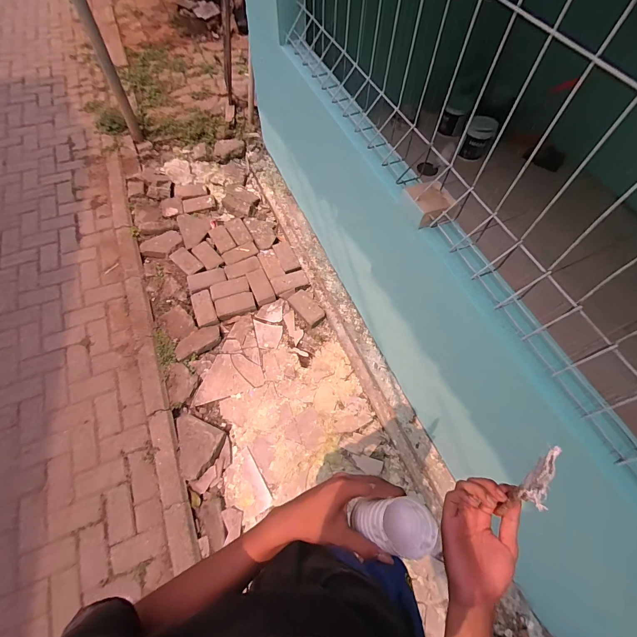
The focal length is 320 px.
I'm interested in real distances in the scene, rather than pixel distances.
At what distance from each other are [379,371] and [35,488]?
151.0 centimetres

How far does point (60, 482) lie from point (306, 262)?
59.72 inches

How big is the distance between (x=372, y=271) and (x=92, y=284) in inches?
58.16

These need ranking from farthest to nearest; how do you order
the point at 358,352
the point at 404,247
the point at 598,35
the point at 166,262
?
the point at 166,262, the point at 358,352, the point at 404,247, the point at 598,35

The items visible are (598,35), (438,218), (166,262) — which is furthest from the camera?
(166,262)

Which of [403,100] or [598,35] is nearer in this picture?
[598,35]

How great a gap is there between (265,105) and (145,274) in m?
1.28

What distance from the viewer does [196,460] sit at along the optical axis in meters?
1.35

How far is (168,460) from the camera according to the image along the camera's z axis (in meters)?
1.35

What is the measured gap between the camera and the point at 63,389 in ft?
4.76

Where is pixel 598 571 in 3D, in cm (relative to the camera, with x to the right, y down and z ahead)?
(78.8, 71.4, 90.2)

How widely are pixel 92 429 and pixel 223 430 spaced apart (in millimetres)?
554

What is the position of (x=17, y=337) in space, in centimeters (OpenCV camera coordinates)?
(-143.9, 9.2, 152.9)

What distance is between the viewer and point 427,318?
1.24 metres

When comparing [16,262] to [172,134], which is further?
[172,134]

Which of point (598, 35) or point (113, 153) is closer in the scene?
point (598, 35)

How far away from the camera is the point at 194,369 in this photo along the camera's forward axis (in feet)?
5.20

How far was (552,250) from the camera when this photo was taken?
0.73 metres

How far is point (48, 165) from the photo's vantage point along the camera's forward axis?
204.0 centimetres

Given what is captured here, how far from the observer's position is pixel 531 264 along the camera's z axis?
782 millimetres

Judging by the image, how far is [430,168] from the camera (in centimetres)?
99.1

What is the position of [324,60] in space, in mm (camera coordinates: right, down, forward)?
(26, -1045, 1297)

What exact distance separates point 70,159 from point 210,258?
1.24 metres
